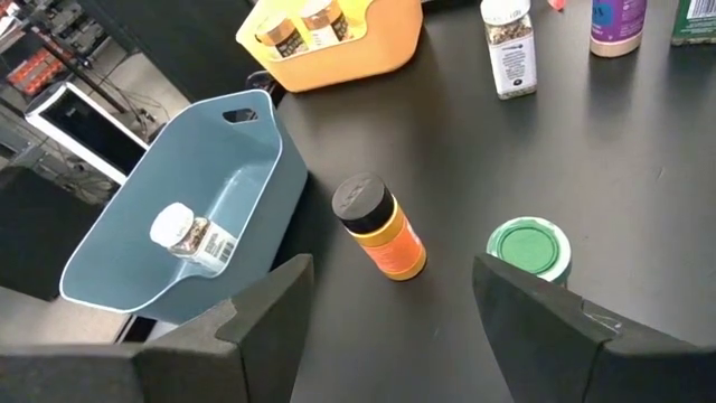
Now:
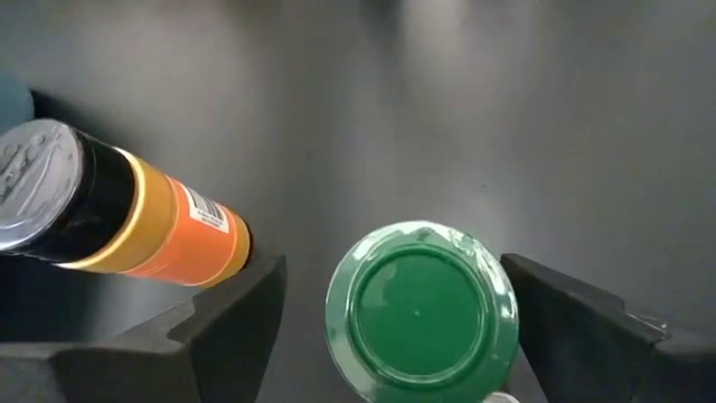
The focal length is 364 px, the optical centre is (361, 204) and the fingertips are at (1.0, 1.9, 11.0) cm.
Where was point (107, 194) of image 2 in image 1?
[382, 209]
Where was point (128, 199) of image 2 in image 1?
[389, 213]
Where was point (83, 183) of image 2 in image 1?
[382, 200]
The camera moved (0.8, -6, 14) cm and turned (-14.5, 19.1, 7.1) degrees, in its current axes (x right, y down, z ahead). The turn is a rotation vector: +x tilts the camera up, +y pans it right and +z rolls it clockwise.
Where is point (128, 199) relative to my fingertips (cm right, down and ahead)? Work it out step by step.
Same point in image 1: (389, 213)
Lens distortion: small
With the camera's turn undone = (389, 213) rotated by (14.5, -19.1, -7.1) degrees = (259, 122)
Parallax in x = 259 - 128 = 131 px
Pixels from centre = 259 - 361 = -102 px
Depth = (focal length * move right - pixels from centre * move ahead) / parallax = (364 * 0.8 - (-102) * 14) / 131 = (291.2 - (-1428)) / 131 = 1719.2 / 131 = 13.1 cm
Right of the camera = (x - centre x) * depth / focal length = (128 - 361) * 13.1 / 364 = -8.4 cm
Down from the camera = (y - centre y) * depth / focal length = (199 - 204) * 13.1 / 364 = -0.2 cm
From the fingertips = (right, down, depth) - fingertips = (-8.4, -0.2, 13.1) - (1.0, 1.9, 11.0) = (-9.4, -2.1, 2.1) cm
Between the fingers? no
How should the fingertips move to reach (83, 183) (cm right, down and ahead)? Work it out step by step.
Same point in image 1: (382, 200)
Lens distortion: small
With the camera's turn undone = (382, 200) rotated by (14.5, -19.1, -7.1) degrees = (249, 108)
Parallax in x = 249 - 83 = 166 px
Pixels from centre = 249 - 361 = -112 px
Depth = (focal length * move right - pixels from centre * move ahead) / parallax = (364 * 0.8 - (-112) * 14) / 166 = (291.2 - (-1568)) / 166 = 1859.2 / 166 = 11.2 cm
Right of the camera: about -8.7 cm
Down from the camera: about -0.7 cm
From the fingertips = (right, down, depth) - fingertips = (-8.7, -0.7, 11.2) - (1.0, 1.9, 11.0) = (-9.7, -2.6, 0.2) cm
Between the fingers? no
